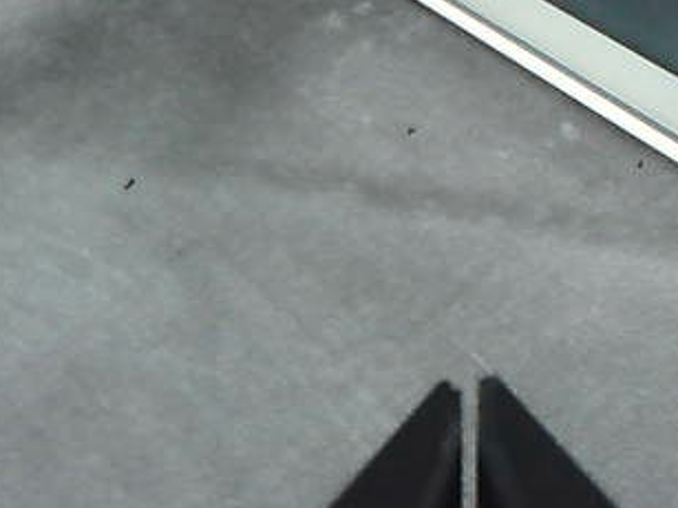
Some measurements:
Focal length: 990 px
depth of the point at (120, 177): 45.2 cm
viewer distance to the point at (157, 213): 43.8 cm
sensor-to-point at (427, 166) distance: 42.3 cm
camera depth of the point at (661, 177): 39.7 cm
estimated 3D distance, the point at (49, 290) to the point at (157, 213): 5.2 cm
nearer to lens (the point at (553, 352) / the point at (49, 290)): The point at (553, 352)
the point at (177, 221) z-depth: 43.4 cm
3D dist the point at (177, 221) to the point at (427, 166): 10.8 cm
